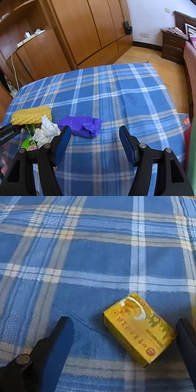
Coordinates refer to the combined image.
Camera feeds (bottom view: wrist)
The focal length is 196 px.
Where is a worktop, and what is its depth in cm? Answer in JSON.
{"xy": [97, 250], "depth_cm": 16.7}
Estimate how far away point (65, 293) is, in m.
0.138
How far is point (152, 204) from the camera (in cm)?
22.0
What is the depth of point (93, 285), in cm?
14.5
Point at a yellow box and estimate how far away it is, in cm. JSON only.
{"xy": [139, 329], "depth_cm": 11.3}
